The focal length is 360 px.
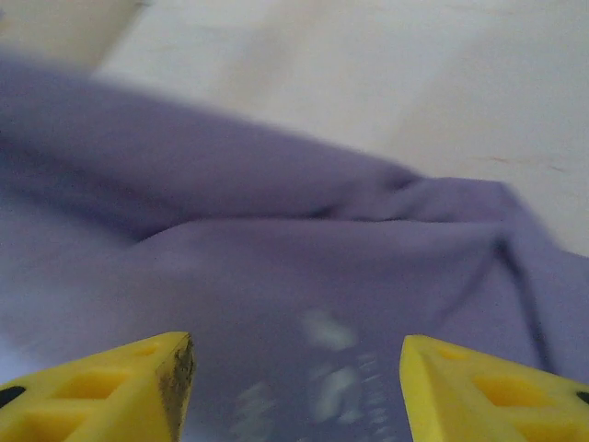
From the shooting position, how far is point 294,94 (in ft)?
1.399

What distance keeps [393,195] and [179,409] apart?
9.60 inches

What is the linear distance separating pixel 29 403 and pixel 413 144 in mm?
339

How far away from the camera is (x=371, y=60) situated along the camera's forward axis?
0.401 metres

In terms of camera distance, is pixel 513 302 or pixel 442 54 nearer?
pixel 513 302

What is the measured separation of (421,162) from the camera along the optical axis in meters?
0.331

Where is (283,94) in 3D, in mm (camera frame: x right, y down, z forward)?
(-11, -152, 434)

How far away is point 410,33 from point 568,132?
0.632 feet

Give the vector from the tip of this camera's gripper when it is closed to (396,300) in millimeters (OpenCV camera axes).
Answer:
(74, 24, 168)

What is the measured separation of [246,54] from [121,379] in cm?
49.5

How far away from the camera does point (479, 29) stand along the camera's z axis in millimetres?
362

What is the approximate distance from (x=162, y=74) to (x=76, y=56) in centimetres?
25.7

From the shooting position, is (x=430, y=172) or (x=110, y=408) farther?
(x=430, y=172)

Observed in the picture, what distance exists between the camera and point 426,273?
27.0 cm

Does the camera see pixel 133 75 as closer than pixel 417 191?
No

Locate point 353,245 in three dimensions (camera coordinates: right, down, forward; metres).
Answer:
(0.046, 0.018, 0.270)

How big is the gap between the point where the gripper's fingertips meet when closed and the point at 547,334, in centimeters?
22.0

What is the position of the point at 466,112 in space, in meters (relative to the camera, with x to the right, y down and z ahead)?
(0.161, -0.100, 0.333)

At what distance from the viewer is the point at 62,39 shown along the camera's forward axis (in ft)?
2.136

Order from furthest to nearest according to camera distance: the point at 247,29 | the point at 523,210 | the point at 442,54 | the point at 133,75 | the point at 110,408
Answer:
the point at 133,75 → the point at 247,29 → the point at 442,54 → the point at 523,210 → the point at 110,408

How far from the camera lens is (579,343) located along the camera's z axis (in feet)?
0.729

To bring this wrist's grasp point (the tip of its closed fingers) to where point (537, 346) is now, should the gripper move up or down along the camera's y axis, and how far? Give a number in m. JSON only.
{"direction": "down", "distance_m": 0.049}

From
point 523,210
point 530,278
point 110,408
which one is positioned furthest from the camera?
point 523,210

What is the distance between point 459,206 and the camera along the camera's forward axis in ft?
0.952

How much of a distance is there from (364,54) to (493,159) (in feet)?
0.631

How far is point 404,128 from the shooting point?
1.153 ft

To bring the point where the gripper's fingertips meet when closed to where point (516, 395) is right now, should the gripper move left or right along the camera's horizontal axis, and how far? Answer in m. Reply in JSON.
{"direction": "right", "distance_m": 0.042}
